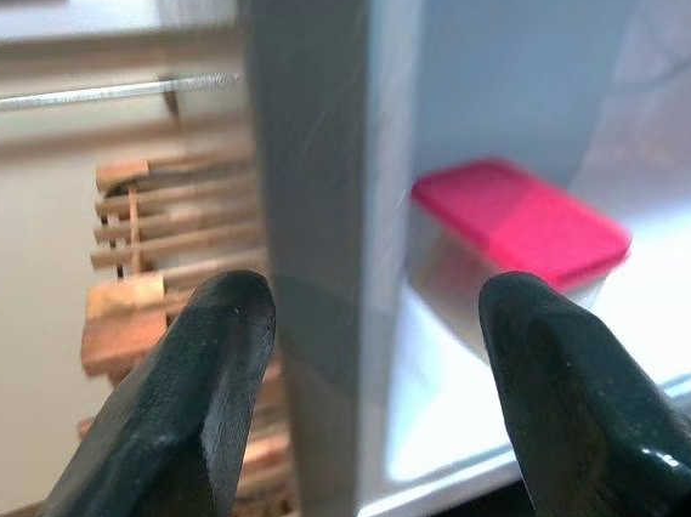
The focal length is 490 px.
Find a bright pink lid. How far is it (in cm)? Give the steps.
Pixel: (526, 223)
Edge pixels: (429, 176), (609, 270)
Size in pixels = sqrt((609 - 429)^2 + (270 - 176)^2) = 203 px
Real size: about 9.0 cm
Distance from the camera = focal length * real size / size in pixels = 490 * 9.0 / 203 = 21.7 cm
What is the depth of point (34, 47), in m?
0.42
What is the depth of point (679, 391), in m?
0.23
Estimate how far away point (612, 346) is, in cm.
6.7
